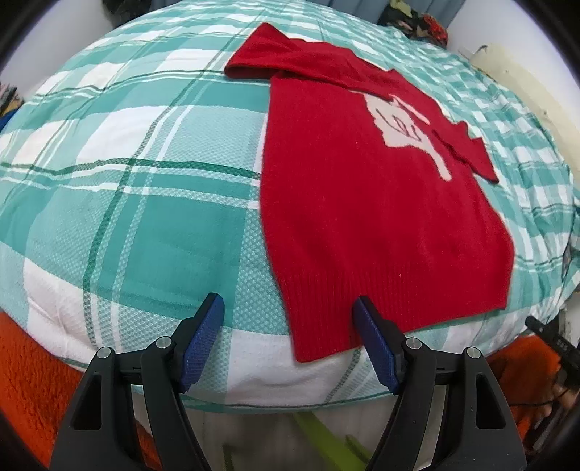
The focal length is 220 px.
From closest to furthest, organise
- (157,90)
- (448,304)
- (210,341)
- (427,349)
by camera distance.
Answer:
1. (427,349)
2. (210,341)
3. (448,304)
4. (157,90)

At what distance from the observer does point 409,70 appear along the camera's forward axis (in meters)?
0.464

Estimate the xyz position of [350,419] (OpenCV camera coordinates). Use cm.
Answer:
(19.0, 54.2, 49.6)

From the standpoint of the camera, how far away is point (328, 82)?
0.763 ft

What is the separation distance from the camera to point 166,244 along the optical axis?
11.2 cm

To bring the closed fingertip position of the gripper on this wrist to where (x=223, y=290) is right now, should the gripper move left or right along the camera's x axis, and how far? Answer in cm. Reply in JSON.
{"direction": "left", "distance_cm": 3.3}

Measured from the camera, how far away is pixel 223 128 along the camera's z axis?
0.156m

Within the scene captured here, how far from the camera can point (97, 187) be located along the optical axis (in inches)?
4.50

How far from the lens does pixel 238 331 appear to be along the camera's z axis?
0.110 meters

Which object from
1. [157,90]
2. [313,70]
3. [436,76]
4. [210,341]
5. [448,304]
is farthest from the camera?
[436,76]

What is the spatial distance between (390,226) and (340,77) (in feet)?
0.775

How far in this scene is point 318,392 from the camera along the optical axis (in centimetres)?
13.2

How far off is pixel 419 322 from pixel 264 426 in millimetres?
571

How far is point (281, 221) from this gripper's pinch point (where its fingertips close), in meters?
0.046

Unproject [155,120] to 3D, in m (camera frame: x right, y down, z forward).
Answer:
(-0.115, -0.104, 0.150)

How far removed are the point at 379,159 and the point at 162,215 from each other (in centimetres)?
17.7

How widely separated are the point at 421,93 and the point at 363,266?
1.515 feet

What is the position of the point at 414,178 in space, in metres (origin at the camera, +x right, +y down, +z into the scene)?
(0.120, -0.058, 0.183)

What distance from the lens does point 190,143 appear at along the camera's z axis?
14.3cm

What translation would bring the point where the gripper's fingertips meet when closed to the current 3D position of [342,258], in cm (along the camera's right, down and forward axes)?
(3.3, -2.4, 0.0)

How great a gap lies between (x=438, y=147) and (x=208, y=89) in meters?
0.307

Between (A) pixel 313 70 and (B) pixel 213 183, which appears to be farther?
(A) pixel 313 70

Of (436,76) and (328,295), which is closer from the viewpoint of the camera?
(328,295)

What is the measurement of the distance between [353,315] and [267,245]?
6.4 centimetres

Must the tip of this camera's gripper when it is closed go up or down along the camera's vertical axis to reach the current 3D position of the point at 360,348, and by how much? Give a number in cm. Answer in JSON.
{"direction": "down", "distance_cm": 3.4}

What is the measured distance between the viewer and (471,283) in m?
0.156
